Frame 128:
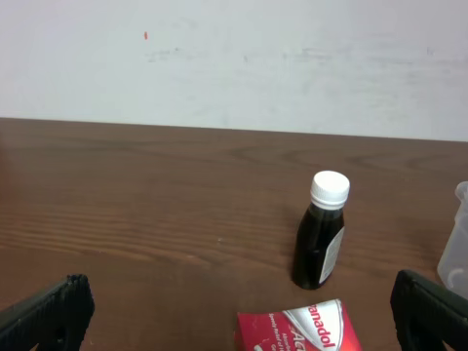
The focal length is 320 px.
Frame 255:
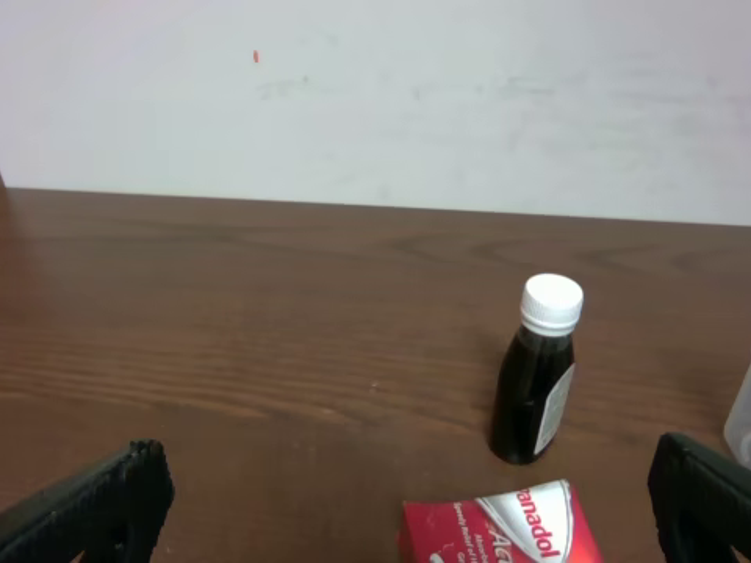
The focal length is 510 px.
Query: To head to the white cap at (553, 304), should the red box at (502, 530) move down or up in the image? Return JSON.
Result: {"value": "up"}
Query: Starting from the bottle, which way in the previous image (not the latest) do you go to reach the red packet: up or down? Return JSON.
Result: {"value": "down"}
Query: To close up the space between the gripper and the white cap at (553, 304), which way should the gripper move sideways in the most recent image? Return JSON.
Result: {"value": "right"}
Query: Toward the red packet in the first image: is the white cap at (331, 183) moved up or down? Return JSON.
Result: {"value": "down"}
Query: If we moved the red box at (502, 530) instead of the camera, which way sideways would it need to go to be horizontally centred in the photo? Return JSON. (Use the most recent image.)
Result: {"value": "left"}
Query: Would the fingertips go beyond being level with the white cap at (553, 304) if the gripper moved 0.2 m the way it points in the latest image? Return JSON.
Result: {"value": true}
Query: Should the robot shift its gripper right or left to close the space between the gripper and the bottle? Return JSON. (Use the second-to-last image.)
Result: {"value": "right"}
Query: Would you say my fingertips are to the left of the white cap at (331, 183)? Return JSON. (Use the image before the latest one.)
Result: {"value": true}
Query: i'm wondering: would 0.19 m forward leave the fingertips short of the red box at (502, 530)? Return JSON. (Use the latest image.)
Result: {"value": false}
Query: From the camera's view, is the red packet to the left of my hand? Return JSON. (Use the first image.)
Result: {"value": false}
